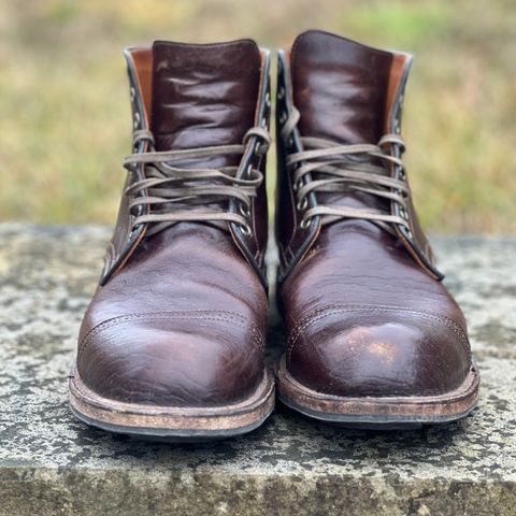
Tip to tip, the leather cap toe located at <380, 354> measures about 9.5 centimeters.
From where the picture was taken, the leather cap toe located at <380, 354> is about 70.7 centimeters away.
